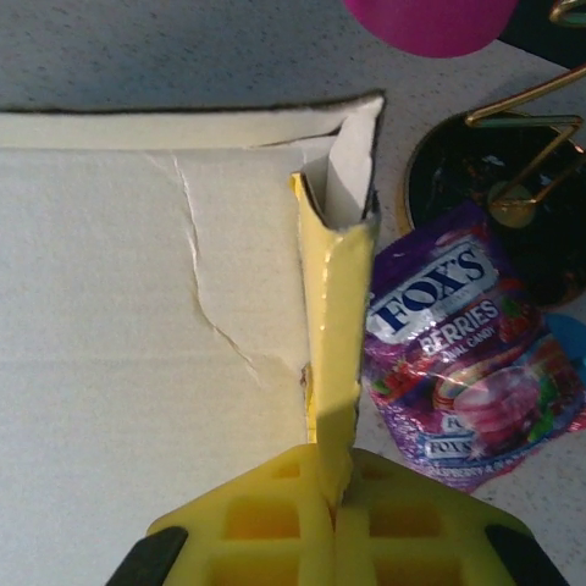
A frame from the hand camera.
How far is it from the purple snack packet @ (468, 377) over to the paper box @ (150, 390) (inches)? Just the number.
Answer:
8.1
What's the actual width across the purple snack packet (inches)? Just the number.
Answer:
4.5
Compare the paper box with the purple snack packet: which one is closer to the camera?
Answer:
paper box
